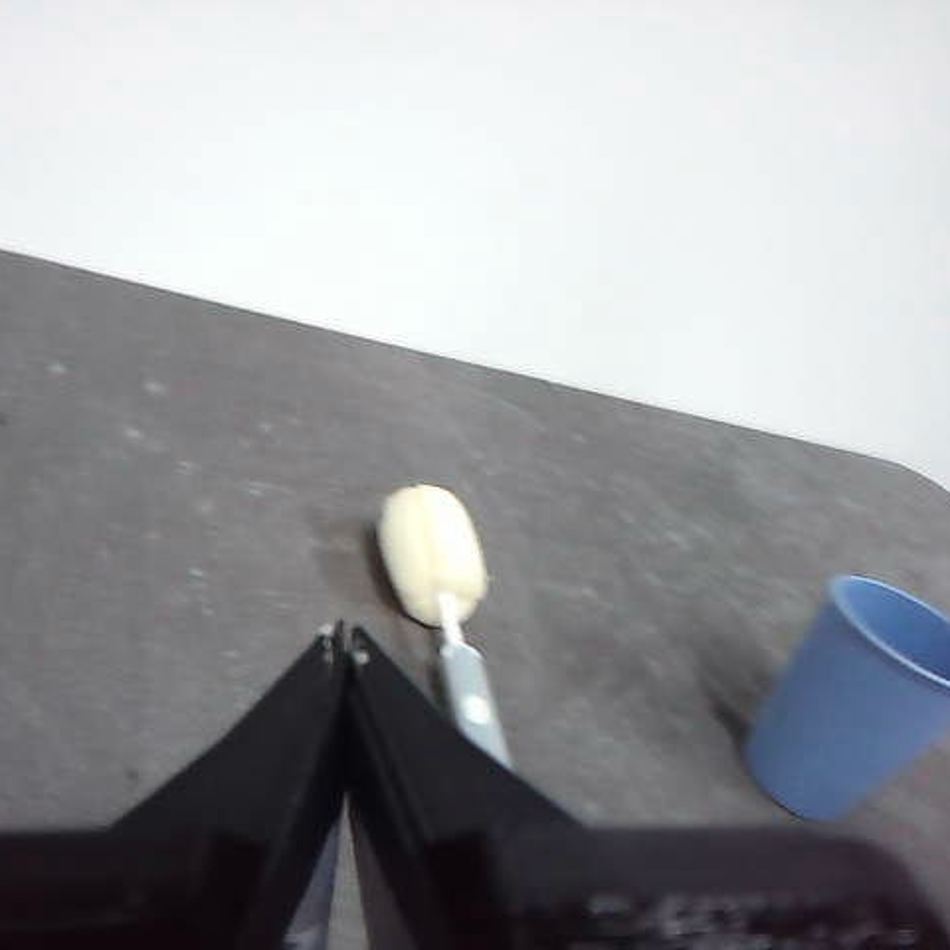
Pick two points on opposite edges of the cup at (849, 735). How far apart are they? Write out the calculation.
Real size ~ 12.6 cm
Edges: (804, 816), (924, 601)
Apparent size = sqrt((924 - 804)**2 + (816 - 601)**2) = 246 px
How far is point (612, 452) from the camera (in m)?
0.81
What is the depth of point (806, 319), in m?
0.93
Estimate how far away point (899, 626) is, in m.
0.47
